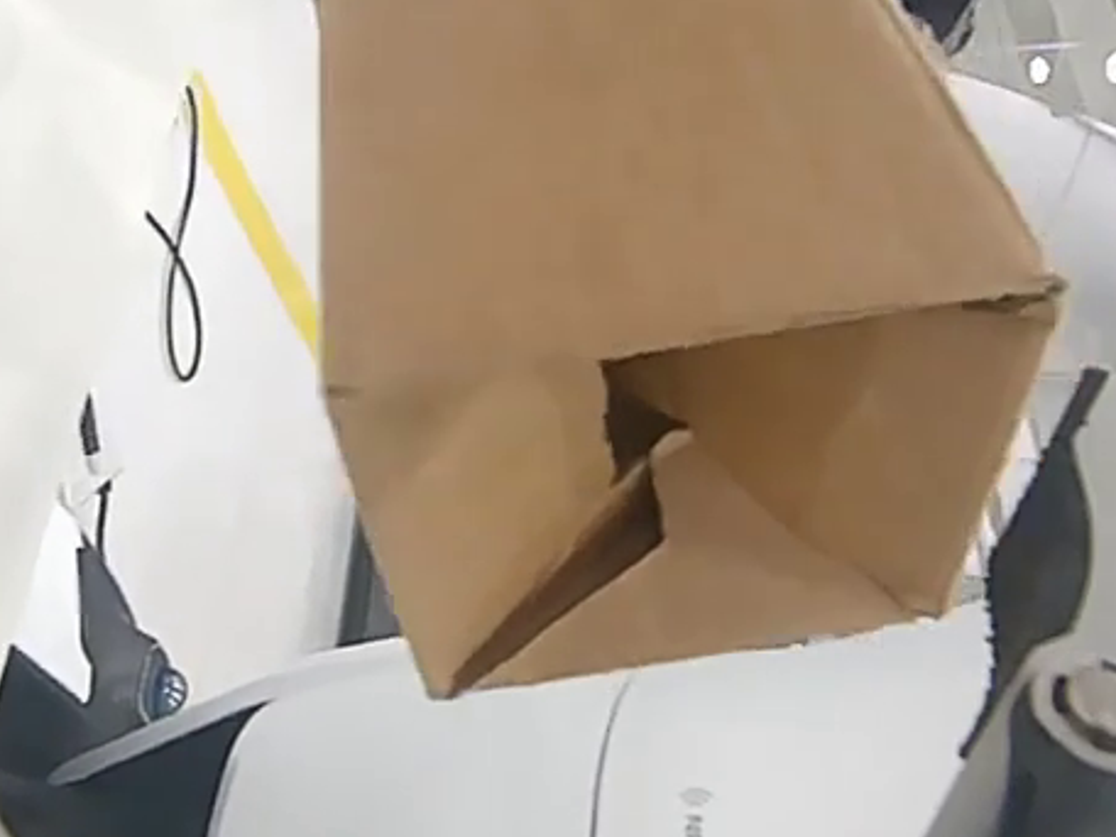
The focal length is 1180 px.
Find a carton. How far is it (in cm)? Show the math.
Location: (654, 228)
Opposite edges: (325, 322), (1018, 210)
Span in pixels = √((1018 − 325)² + (322 − 210)²) = 702 px
Real span ≈ 7.9 cm
Distance = focal length × real span / span in pixels = 1180 × 7.9 / 702 = 13.3 cm
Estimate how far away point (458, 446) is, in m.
0.149
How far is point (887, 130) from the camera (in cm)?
14.0
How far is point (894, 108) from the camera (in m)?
0.143
